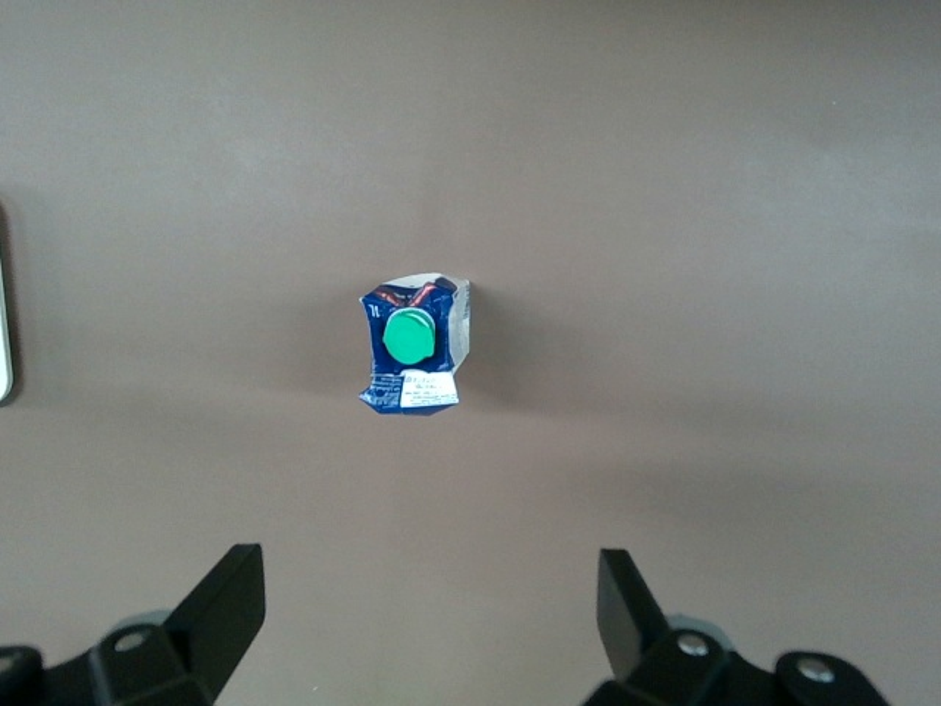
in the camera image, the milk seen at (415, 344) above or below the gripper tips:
above
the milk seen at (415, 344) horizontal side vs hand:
left
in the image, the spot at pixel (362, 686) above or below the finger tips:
below
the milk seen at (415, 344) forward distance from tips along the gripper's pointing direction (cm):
19.0
